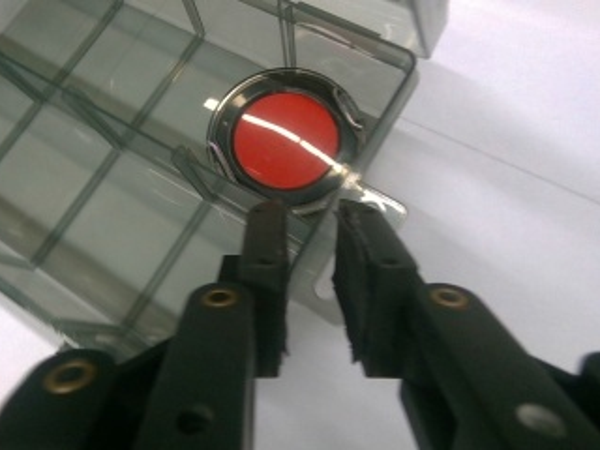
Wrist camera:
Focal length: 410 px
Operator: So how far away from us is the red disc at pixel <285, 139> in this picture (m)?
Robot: 0.155
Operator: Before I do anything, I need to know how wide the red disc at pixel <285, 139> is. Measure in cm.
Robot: 4.0
